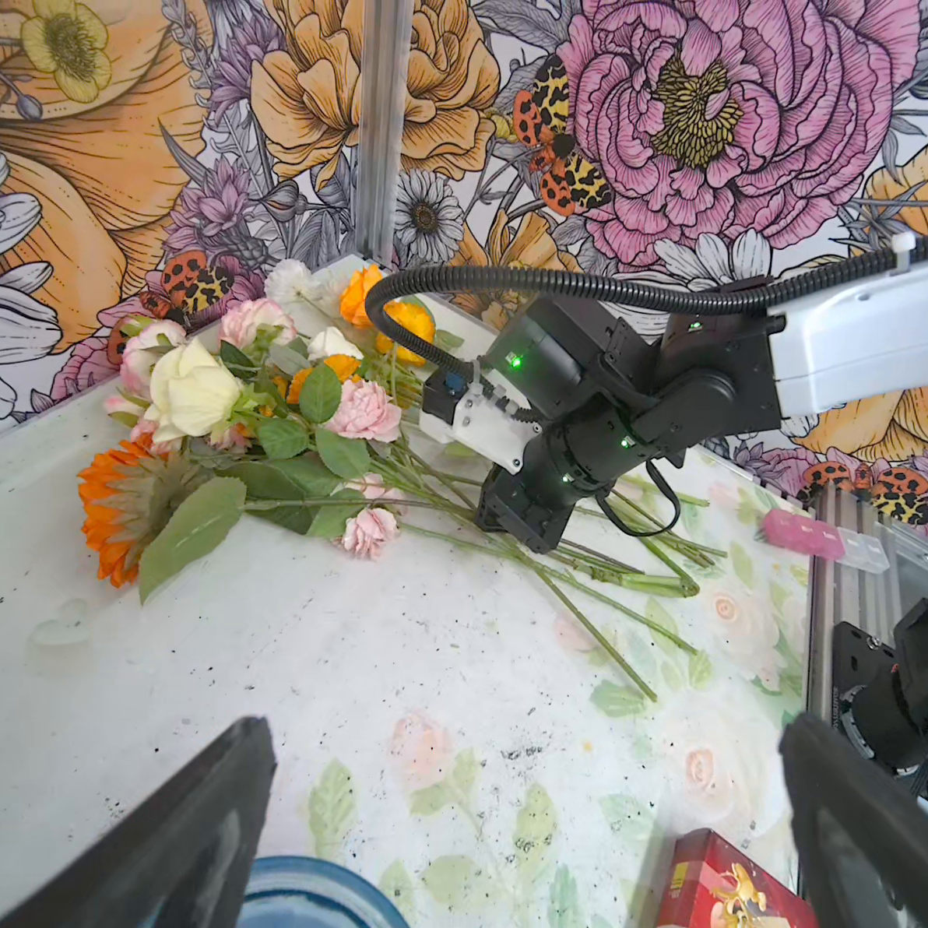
Annotating this image, I draw a line starting at the gripper and ending at the cream rose seen at 192,387. Does it head left or right?
=> left
If the camera were level and pointing due south, would the cream rose seen at 192,387 be toward the east or west?
=> east
